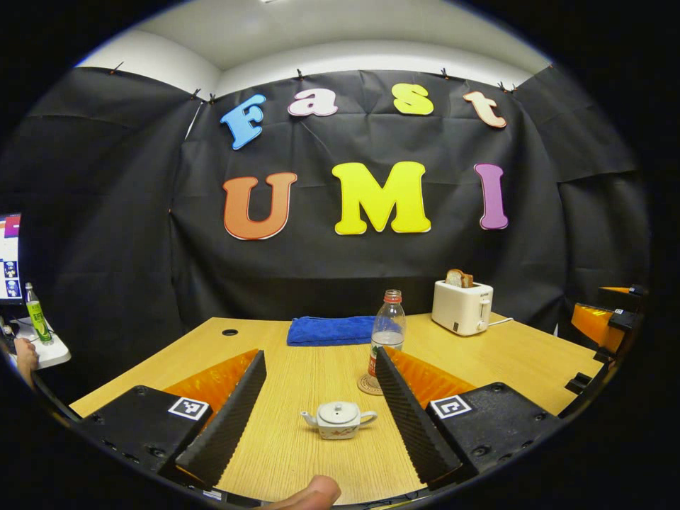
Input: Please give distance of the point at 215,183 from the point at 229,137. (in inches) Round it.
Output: 11
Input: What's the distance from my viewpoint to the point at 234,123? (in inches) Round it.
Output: 33
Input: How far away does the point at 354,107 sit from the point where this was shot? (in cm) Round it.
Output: 80
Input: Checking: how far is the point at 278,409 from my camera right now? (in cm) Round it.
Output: 29
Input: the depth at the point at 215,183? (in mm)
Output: 806
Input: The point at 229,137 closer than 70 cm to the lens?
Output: no
